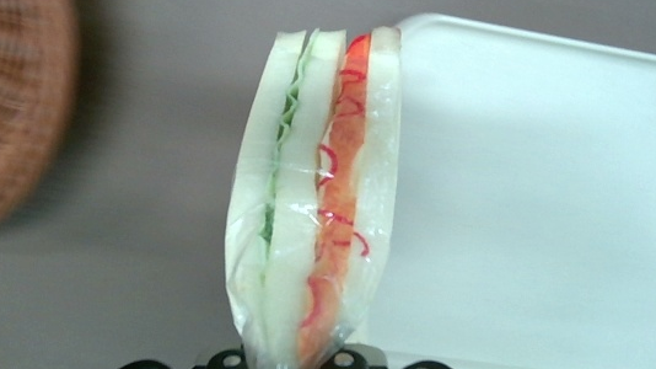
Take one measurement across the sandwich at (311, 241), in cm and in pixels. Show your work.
Actual span ~ 4.6 cm
Edges: (227, 233), (388, 249)
Apparent span = sqrt((388 - 227)**2 + (249 - 233)**2) = 162 px
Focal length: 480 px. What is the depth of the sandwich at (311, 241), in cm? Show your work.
Distance from the camera = focal length * actual span / apparent span = 480 * 4.6 / 162 = 13.6 cm
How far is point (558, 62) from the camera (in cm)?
30.0
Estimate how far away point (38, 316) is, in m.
0.358
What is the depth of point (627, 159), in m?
0.320
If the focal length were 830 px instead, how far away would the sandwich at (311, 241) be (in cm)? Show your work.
Distance from the camera = focal length * actual span / apparent span = 830 * 4.6 / 162 = 23.6 cm
